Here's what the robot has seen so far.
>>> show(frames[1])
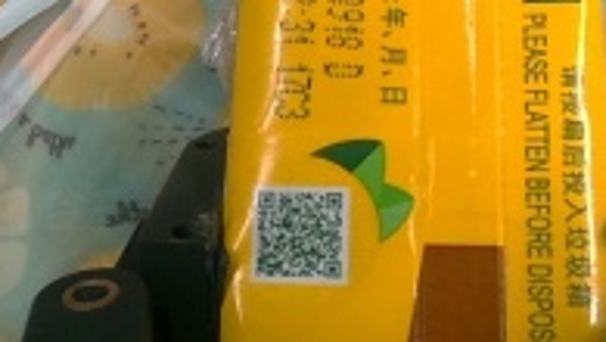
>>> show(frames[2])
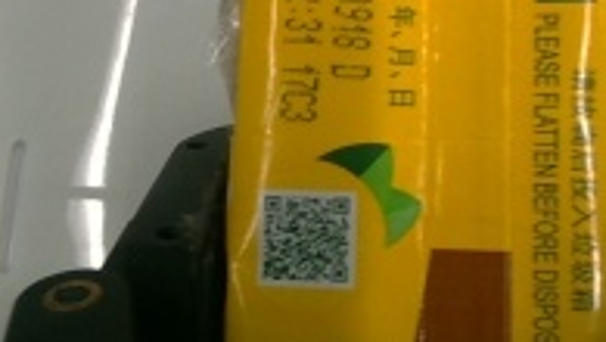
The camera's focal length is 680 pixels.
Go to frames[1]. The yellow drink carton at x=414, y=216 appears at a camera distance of 6 centimetres.
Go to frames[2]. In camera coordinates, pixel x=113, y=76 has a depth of 18 centimetres.
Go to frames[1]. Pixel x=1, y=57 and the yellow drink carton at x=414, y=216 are 13 centimetres apart.
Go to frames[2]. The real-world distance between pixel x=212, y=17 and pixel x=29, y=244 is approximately 8 centimetres.
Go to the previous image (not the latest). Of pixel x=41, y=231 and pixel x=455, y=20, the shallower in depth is pixel x=455, y=20.
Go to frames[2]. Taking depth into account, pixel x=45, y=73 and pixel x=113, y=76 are 2 centimetres apart.
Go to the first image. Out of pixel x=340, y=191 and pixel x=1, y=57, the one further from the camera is pixel x=1, y=57.
